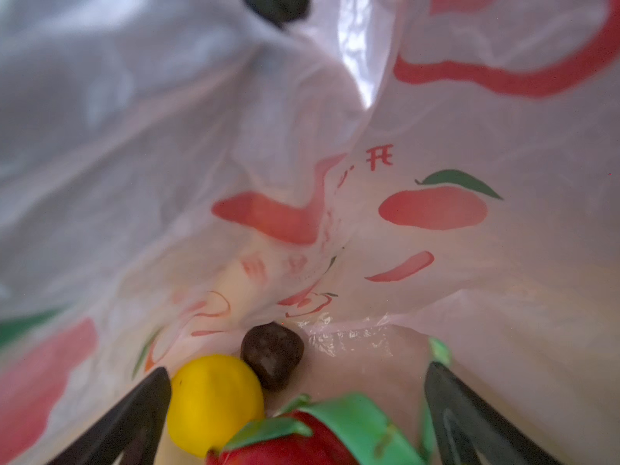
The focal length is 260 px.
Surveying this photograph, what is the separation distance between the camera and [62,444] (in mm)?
149

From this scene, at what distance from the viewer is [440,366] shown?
0.090m

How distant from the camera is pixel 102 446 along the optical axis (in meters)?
0.061

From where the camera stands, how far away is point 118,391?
15.8 centimetres

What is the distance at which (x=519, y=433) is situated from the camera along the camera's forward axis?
0.065m

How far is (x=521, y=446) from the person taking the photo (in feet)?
0.200

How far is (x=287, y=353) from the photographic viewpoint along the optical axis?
0.239 m

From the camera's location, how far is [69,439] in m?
0.150

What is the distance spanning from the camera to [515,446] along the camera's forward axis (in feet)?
0.202
